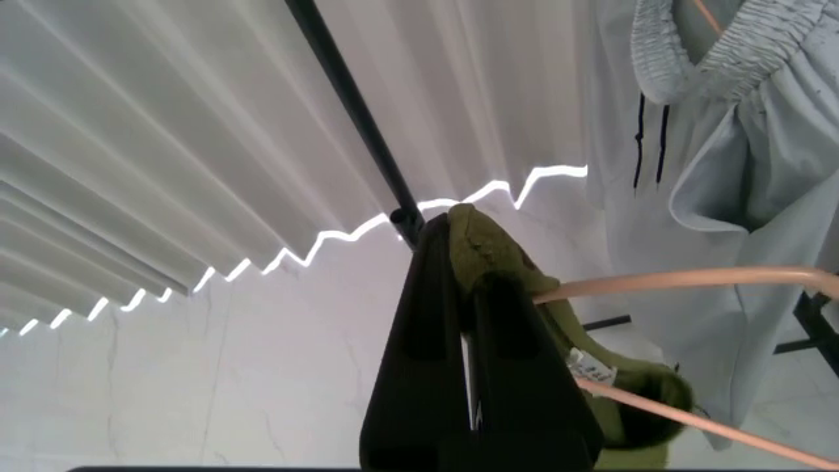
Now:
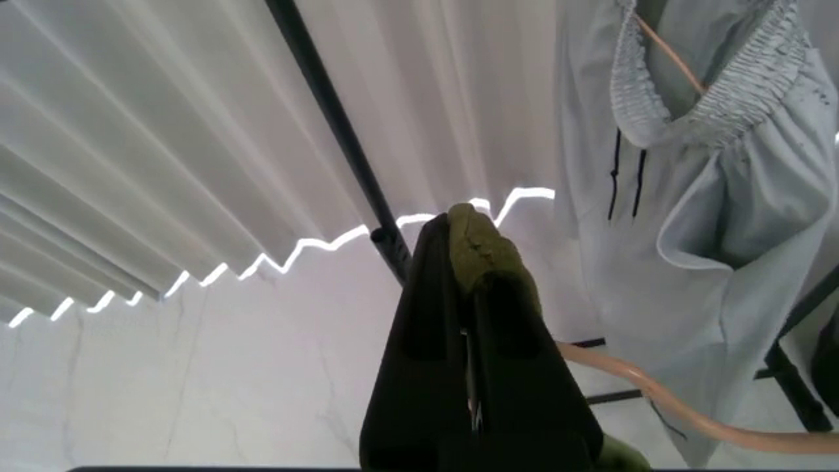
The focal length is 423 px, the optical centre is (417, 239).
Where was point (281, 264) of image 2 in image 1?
[303, 257]
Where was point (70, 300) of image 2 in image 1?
[104, 300]
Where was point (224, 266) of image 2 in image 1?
[247, 261]
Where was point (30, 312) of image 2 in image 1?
[69, 313]
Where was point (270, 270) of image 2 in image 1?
[293, 264]
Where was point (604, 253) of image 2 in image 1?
[632, 224]
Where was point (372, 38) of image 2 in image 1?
[382, 21]
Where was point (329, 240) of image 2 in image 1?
[349, 231]
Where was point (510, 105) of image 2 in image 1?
[526, 82]
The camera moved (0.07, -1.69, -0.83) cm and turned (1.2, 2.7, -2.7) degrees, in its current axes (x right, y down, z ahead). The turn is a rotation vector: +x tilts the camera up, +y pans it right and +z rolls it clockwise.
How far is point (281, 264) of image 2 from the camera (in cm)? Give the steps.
Match in image 1: (303, 257)
Lens distortion: small
Without the rotation = (303, 257) rotated by (-1.2, -2.7, 2.7) degrees = (280, 260)
Parallax in y = 260 - 264 = -4 px, too small to triangulate
Depth by eye ≈ 156.3 cm
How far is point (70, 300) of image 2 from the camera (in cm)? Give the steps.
Match in image 1: (104, 300)
Lens distortion: small
Without the rotation = (104, 300) rotated by (-1.2, -2.7, 2.7) degrees = (68, 296)
Parallax in y = 296 - 300 = -4 px, too small to triangulate
Depth by eye ≈ 158.9 cm
